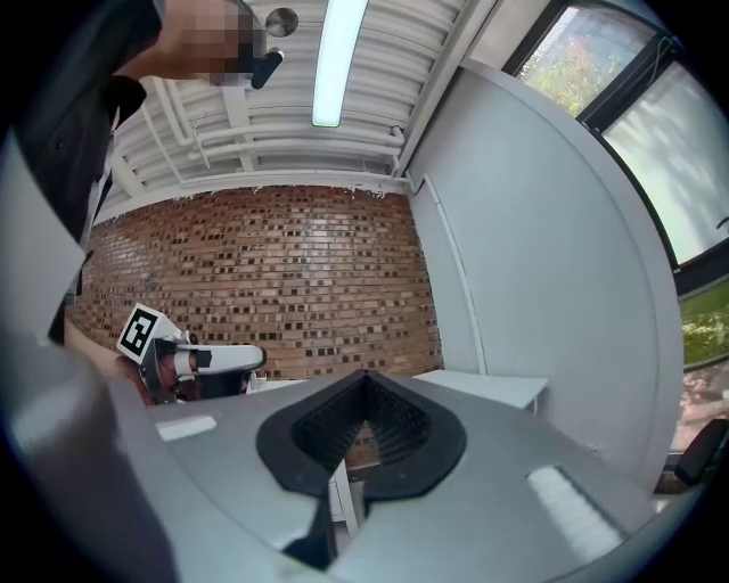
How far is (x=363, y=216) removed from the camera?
1.487m

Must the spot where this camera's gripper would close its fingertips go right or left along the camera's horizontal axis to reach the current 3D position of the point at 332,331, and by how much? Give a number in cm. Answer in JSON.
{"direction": "left", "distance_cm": 23.3}

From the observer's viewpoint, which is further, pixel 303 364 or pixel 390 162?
pixel 390 162

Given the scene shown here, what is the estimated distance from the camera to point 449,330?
1201 millimetres

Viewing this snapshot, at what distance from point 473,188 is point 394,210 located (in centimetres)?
82.1

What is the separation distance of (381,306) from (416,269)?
472 millimetres

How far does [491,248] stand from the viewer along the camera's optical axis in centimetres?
83.0

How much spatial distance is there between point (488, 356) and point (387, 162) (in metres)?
2.134

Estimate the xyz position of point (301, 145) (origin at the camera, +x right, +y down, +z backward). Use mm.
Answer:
(-565, -1224, -1174)

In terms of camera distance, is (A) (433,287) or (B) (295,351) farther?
(A) (433,287)

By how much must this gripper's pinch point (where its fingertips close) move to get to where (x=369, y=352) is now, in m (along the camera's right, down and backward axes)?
(0.022, 0.393, -1.048)

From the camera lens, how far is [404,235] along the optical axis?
1529mm

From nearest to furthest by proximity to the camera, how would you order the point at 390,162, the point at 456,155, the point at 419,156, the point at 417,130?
1. the point at 456,155
2. the point at 417,130
3. the point at 419,156
4. the point at 390,162

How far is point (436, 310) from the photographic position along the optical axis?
1352 mm

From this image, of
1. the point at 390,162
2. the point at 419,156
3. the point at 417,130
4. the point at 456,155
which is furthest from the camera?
the point at 390,162

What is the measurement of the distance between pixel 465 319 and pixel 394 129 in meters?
1.820

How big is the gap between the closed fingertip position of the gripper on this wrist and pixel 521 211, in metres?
1.001

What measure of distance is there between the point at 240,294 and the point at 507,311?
164.3 centimetres

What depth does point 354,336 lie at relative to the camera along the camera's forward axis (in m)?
1.164

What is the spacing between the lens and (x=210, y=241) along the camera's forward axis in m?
1.092

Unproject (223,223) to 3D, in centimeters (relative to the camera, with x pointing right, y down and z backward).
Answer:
(-121.3, -54.5, -116.2)

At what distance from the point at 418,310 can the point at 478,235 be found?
704 mm

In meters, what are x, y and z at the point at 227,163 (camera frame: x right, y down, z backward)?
(-1.567, -1.397, -1.357)

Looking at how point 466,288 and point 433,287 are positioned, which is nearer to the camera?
point 466,288

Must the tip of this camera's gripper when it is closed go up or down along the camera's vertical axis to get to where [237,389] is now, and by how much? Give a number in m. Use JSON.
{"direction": "down", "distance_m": 0.079}

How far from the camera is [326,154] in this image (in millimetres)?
1562

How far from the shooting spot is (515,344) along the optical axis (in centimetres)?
68.9
